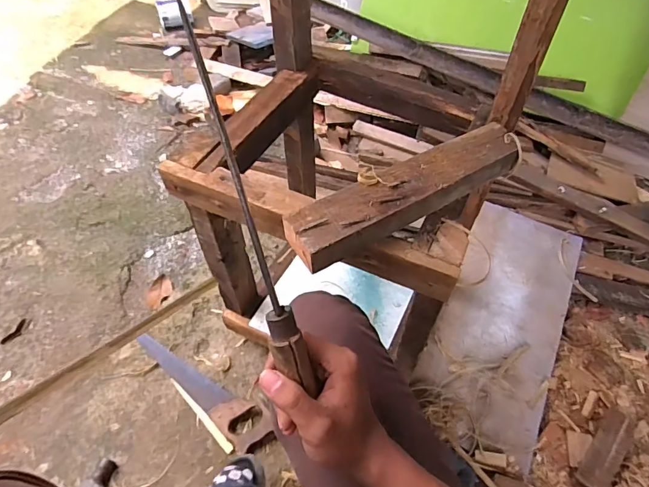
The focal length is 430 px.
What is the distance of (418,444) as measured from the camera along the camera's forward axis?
0.42 m

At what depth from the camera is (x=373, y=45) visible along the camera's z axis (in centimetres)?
142.9

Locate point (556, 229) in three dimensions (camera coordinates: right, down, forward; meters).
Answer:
(0.633, -0.038, 1.075)

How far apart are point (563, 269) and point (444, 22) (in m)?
0.97

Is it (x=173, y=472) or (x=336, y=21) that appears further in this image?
(x=336, y=21)

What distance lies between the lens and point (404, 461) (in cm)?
36.6

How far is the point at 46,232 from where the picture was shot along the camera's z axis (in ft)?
4.17

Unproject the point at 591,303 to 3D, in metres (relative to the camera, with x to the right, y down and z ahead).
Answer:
(0.667, 0.150, 0.987)

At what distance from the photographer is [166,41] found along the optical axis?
1794 mm

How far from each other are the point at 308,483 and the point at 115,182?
3.919ft

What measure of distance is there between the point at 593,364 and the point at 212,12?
2.02 metres

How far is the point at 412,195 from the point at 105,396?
0.84 m

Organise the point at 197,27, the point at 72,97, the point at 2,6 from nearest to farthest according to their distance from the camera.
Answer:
1. the point at 72,97
2. the point at 197,27
3. the point at 2,6

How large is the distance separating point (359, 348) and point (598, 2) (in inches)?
57.17

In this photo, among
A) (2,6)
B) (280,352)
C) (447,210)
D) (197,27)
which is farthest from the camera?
(2,6)

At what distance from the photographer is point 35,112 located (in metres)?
1.59

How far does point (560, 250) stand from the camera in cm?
102.3

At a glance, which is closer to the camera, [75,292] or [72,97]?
[75,292]

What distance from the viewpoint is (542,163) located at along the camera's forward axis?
1.22 m

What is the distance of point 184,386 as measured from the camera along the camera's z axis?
970 millimetres

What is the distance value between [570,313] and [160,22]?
190.8 cm

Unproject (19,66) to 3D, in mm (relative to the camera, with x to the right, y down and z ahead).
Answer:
(-1157, -692, 1775)

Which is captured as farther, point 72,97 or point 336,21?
point 72,97
